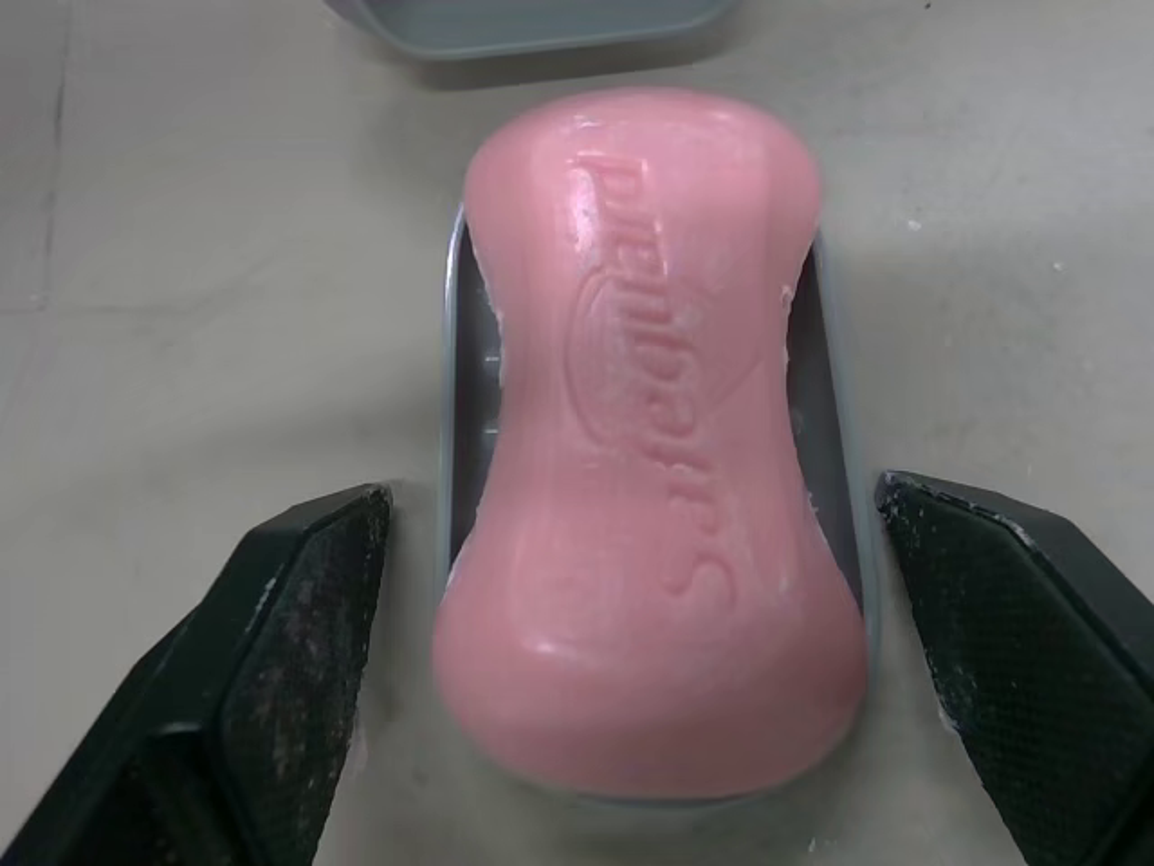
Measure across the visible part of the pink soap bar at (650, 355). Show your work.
True span ~ 8.5 cm
Endpoints: (650, 91), (650, 796)
Span in the image = 796 - 91 = 705 px
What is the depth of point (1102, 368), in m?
0.112
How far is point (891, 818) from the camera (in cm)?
8.8
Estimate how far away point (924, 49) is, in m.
0.133
